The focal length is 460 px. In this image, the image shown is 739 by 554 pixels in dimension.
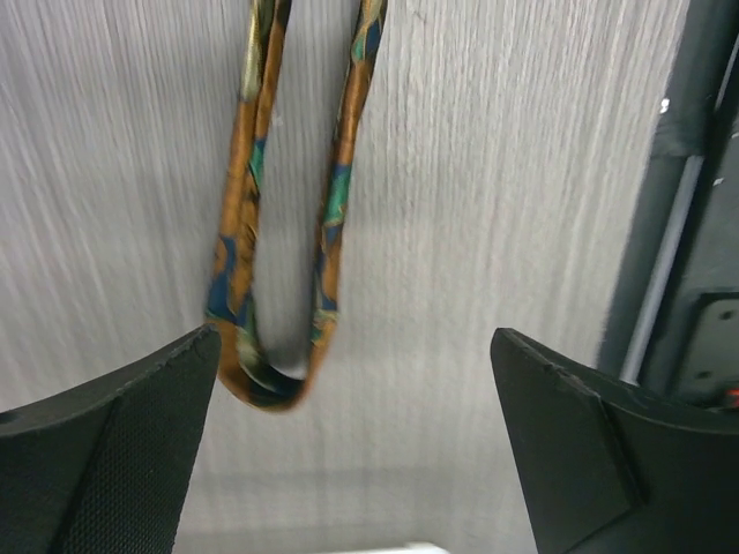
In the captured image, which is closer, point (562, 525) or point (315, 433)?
point (562, 525)

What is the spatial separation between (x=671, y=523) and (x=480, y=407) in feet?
0.66

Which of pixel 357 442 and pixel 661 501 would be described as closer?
pixel 661 501

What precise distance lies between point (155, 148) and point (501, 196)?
0.508 ft

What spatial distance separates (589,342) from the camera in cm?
25.5

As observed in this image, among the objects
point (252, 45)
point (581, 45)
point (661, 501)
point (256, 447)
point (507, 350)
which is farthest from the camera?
point (256, 447)

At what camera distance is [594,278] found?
9.39 inches

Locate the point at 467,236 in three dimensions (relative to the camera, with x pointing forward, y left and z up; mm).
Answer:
(220, -47, 21)

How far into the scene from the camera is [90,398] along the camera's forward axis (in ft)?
0.28

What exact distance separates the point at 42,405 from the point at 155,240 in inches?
5.15

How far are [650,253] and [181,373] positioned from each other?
0.23m

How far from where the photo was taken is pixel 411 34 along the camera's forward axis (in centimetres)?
18.1

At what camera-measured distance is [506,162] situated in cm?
20.7

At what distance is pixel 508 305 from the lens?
239mm

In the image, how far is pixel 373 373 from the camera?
9.71 inches

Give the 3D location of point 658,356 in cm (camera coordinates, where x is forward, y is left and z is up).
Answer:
(26.4, -16.9, -4.5)

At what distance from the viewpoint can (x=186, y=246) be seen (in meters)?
0.21
